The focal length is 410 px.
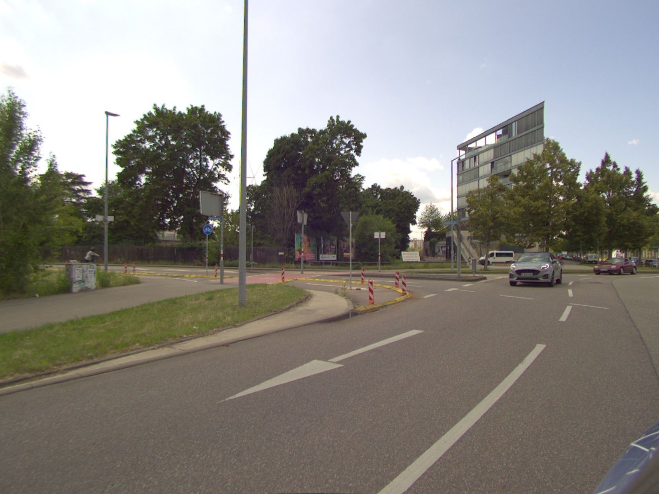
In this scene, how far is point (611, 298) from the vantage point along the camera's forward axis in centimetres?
1330

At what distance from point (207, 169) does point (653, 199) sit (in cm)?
5232

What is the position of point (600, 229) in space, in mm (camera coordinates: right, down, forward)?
(26125, -1642, 40490)

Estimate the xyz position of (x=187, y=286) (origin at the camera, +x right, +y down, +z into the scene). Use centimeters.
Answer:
(-637, 170, 1808)

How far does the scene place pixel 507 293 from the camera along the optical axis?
49.8 ft

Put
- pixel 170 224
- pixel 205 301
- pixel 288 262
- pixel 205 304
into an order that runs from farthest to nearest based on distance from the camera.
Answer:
pixel 170 224 > pixel 288 262 > pixel 205 301 > pixel 205 304

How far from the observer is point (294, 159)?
4384 centimetres

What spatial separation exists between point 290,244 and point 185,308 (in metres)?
34.4

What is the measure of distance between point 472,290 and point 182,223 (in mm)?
43502

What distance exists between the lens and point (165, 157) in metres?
55.7

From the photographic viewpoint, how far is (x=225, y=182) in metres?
58.3

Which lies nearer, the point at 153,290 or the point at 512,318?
the point at 512,318

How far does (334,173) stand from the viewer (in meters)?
39.8

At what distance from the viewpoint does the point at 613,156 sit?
152 feet

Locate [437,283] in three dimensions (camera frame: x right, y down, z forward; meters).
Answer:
(5.19, 1.71, 19.95)

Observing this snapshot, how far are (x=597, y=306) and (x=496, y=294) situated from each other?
11.7 ft

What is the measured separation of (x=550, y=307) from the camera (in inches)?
438

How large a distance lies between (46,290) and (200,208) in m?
7.22

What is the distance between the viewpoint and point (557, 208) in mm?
39787

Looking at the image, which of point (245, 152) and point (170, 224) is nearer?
point (245, 152)

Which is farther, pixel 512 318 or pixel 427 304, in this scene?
pixel 427 304

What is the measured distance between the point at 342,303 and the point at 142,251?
40.5 metres

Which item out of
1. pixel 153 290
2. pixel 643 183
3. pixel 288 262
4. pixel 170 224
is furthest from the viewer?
pixel 170 224
